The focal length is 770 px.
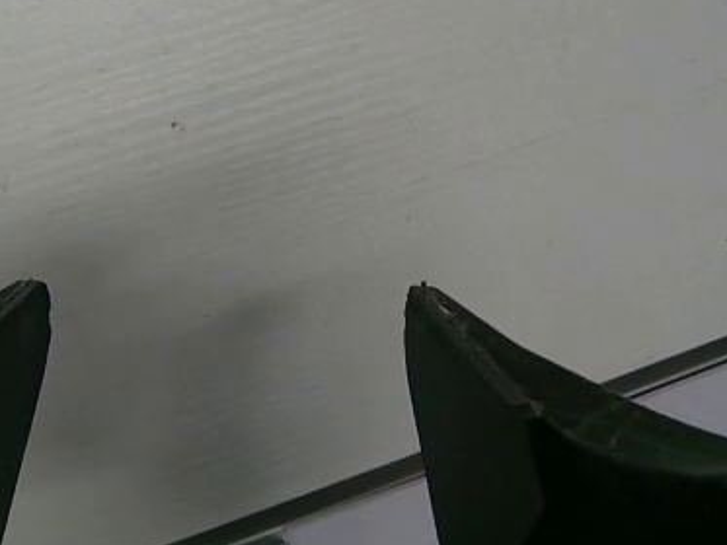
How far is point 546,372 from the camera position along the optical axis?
0.10 metres

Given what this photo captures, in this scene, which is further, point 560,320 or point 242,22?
point 560,320

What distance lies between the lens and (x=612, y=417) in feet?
0.29

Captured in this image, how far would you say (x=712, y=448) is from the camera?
0.08 m

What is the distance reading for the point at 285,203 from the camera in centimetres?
23.1

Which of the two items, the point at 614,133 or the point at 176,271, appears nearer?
the point at 176,271

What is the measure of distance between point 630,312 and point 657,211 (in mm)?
36

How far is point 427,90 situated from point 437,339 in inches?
4.94

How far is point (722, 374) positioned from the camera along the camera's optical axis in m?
0.30

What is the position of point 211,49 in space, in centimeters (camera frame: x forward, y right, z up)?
(20.9, -4.3, 6.3)

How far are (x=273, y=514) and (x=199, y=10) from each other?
168 mm

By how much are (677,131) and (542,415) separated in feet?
0.67

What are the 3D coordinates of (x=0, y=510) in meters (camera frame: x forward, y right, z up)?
(0.120, -0.059, -0.039)

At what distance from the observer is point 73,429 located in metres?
0.23

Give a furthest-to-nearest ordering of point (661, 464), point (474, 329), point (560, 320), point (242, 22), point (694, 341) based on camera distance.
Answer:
point (694, 341), point (560, 320), point (242, 22), point (474, 329), point (661, 464)

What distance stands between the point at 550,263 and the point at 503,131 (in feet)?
0.16

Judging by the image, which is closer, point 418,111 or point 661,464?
point 661,464

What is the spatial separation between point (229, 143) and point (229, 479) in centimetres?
11.3

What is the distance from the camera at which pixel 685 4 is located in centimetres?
24.9

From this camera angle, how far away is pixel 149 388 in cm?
23.7

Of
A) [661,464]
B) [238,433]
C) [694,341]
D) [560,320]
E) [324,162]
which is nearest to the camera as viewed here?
[661,464]

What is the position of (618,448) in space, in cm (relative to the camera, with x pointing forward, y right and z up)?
(7.6, 2.3, -1.6)

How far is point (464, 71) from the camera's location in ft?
0.77
